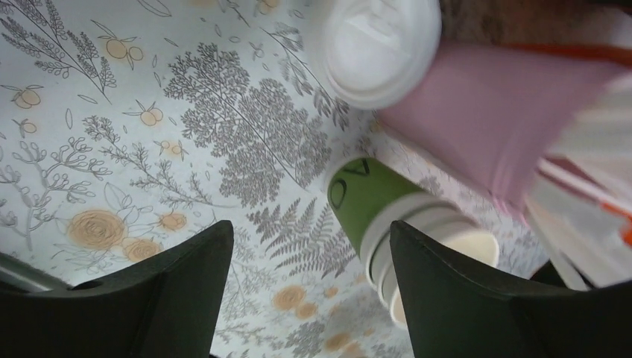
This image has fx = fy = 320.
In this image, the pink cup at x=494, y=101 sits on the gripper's right.
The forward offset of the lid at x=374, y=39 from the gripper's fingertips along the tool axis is 13.9 cm.
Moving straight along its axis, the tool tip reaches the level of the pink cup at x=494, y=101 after 8.1 cm.
